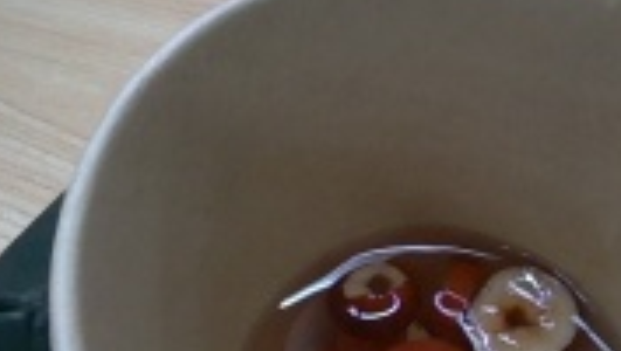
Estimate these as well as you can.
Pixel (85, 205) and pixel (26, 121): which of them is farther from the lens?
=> Pixel (26, 121).
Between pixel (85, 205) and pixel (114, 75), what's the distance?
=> About 13.5 cm.
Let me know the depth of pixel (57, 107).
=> About 19.5 cm.
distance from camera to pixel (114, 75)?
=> About 20.1 cm.
